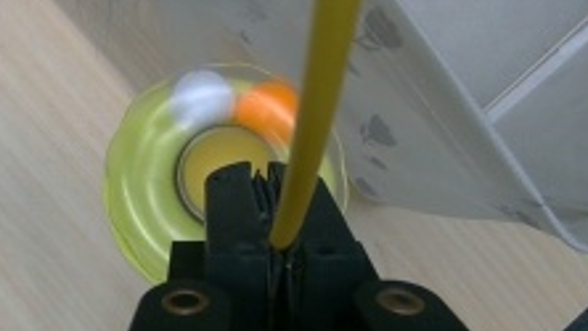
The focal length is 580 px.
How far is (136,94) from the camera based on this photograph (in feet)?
1.27

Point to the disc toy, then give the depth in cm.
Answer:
[144,181], 16.9 cm

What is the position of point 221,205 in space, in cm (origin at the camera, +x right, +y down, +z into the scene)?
(-1.3, 0.7, 10.4)

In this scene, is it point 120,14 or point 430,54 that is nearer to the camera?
point 430,54

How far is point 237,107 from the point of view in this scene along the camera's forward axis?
0.17 meters

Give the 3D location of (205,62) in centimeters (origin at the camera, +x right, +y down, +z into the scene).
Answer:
(-6.2, -7.2, 39.7)

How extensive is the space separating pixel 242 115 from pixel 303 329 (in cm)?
10.0

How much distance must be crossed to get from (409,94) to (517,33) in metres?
0.23

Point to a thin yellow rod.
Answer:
[329, 27]

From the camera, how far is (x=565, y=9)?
45.0 cm

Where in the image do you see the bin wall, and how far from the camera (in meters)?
[562, 56], 0.444 meters

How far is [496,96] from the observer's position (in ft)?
1.44

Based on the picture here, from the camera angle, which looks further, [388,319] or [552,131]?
[552,131]

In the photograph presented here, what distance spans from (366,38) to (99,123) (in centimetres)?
21.3

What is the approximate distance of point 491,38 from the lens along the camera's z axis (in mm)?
439

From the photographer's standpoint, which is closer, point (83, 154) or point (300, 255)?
point (300, 255)

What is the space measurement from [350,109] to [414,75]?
0.08 m

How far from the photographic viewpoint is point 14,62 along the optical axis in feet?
1.21

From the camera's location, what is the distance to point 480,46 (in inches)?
17.21

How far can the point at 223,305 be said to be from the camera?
0.240 feet
